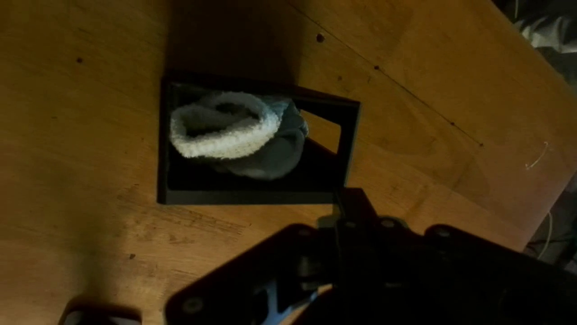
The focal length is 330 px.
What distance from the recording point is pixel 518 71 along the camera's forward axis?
447 millimetres

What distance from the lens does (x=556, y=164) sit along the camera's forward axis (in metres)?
0.535

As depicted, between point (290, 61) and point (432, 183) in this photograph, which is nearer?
point (290, 61)

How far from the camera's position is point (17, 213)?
30.6 cm

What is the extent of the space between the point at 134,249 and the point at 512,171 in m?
0.536

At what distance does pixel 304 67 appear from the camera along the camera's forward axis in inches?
13.72

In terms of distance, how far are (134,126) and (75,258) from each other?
5.91 inches

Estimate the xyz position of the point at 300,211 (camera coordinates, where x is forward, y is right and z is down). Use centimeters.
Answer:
(40.4, 1.3, 5.7)

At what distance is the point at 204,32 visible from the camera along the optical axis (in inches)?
12.09

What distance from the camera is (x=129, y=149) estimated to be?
318mm

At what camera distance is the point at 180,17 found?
0.297m

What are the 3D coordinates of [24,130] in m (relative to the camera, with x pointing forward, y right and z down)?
(0.287, -0.230, -0.029)

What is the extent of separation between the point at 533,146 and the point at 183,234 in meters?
0.519

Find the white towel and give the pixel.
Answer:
[225, 145]

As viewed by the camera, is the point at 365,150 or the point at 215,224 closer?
the point at 215,224

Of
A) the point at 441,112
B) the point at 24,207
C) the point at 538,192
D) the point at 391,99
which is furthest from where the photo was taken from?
the point at 538,192

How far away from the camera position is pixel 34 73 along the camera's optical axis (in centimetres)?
27.6

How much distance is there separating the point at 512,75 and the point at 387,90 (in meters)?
0.196
